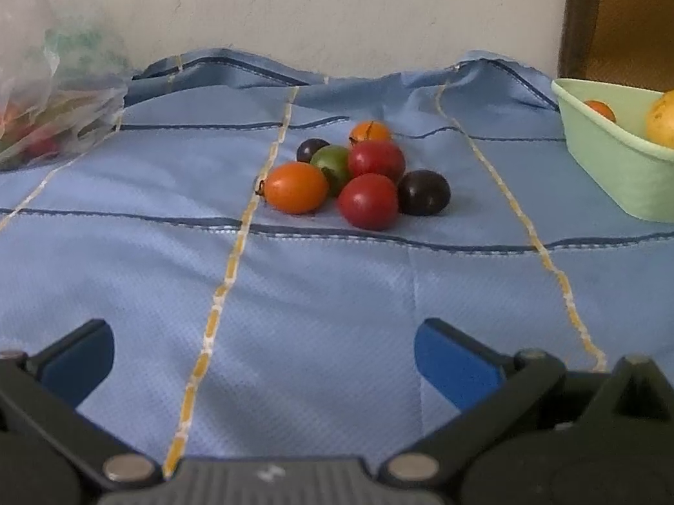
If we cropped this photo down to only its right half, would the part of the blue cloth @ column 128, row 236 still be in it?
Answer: no
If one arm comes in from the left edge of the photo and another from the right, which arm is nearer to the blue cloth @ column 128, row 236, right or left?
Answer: left
